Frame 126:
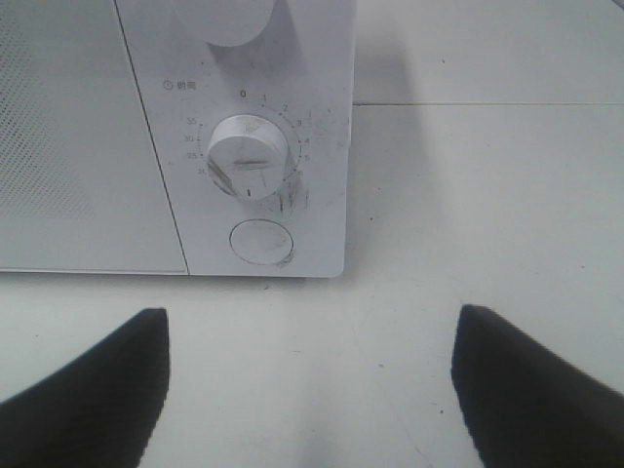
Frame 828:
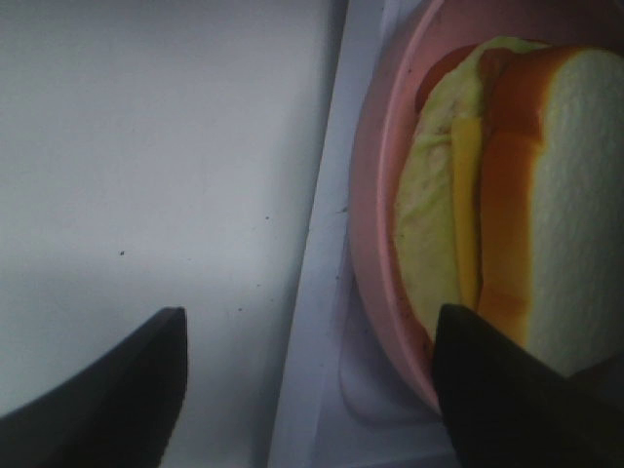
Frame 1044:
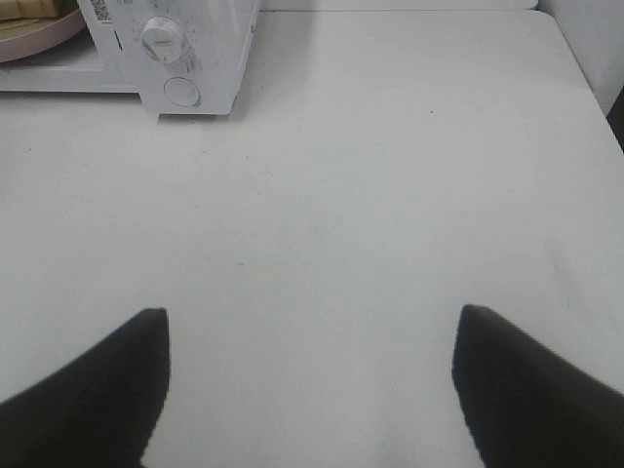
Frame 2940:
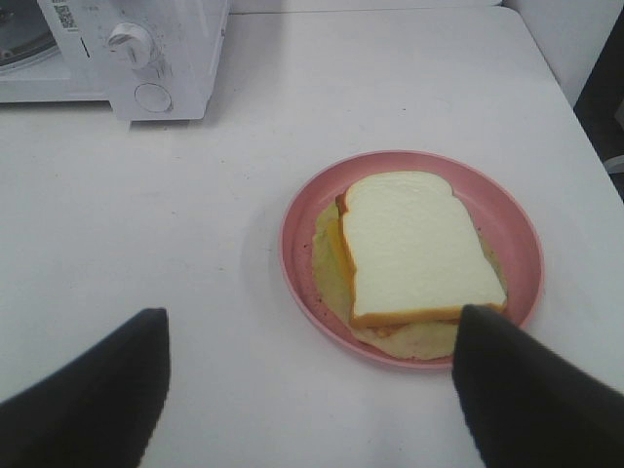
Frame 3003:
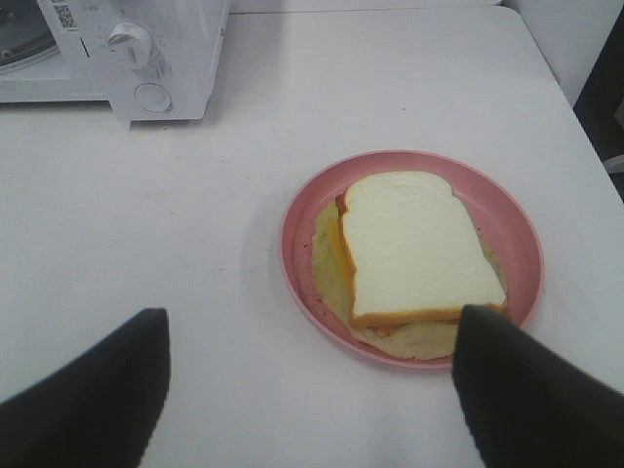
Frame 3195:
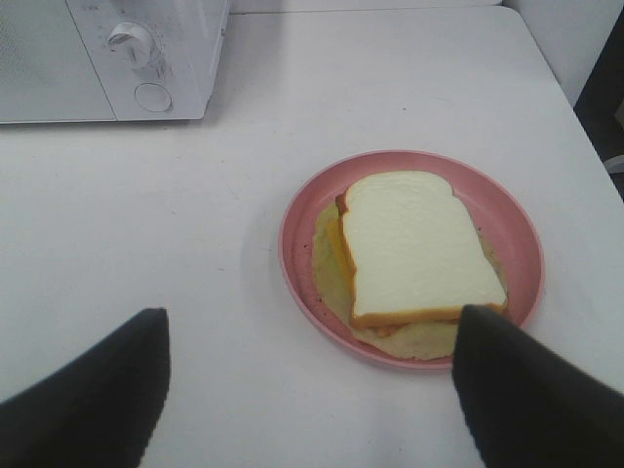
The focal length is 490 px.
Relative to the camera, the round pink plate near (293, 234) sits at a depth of 16.5 in.
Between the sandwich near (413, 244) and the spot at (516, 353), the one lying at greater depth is the sandwich near (413, 244).
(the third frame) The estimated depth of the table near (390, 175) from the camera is 19.0 in.
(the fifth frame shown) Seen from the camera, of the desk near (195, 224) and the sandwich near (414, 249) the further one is the desk.
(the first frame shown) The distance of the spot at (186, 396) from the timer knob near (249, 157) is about 5.1 in.
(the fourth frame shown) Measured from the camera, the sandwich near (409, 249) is 14.2 in away.
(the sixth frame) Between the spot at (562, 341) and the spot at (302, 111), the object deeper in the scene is the spot at (302, 111).
